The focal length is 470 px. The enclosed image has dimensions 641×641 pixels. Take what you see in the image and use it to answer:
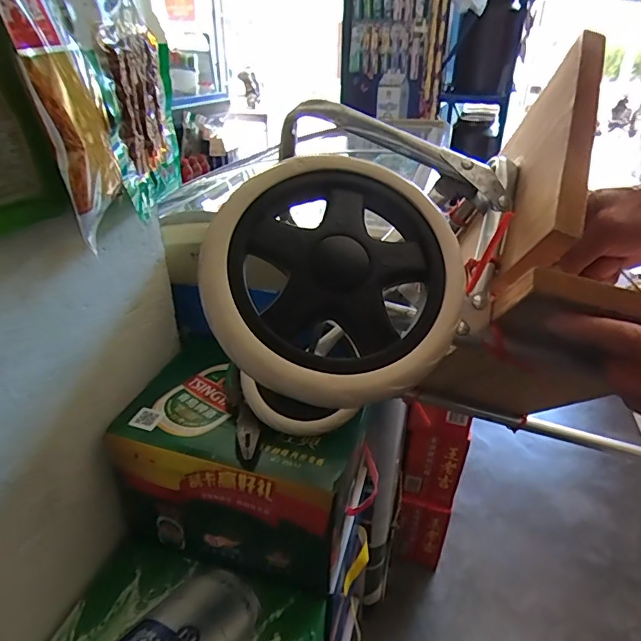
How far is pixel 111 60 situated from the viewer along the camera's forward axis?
1.432 feet

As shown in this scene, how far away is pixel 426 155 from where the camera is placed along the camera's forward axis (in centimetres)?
35.4

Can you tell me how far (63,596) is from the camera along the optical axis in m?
0.540

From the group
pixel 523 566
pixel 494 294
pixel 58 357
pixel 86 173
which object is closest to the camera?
pixel 494 294

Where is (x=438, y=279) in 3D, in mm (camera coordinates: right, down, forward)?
(67, -24, 265)

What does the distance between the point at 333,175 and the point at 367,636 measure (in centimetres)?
103.3

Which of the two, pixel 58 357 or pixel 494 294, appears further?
pixel 58 357

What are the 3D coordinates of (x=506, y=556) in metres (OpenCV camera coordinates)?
(0.473, 0.598, 1.198)

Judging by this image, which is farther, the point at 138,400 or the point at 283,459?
the point at 138,400

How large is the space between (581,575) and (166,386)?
108.6 cm

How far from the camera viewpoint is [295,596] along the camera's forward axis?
55.8 cm

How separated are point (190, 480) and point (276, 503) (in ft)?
0.321

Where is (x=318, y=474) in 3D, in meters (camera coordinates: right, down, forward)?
(-0.002, 0.160, 0.495)

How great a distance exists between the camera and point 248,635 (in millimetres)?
526

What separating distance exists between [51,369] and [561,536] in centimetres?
129.5

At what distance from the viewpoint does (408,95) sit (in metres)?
2.421

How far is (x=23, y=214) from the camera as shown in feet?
1.249

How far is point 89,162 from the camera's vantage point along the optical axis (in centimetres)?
38.6

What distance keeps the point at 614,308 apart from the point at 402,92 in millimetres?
2526

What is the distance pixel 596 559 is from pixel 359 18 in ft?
7.605

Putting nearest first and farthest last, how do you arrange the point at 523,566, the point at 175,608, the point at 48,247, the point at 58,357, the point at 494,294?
the point at 494,294, the point at 48,247, the point at 58,357, the point at 175,608, the point at 523,566

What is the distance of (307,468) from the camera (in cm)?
50.0

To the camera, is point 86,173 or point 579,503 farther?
point 579,503
